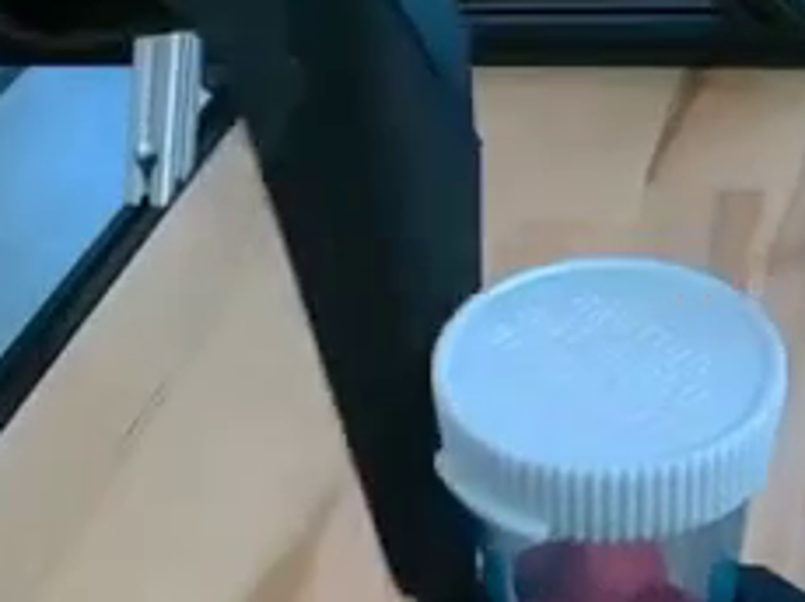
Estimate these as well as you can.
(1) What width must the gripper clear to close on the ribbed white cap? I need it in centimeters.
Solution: About 2.5 cm
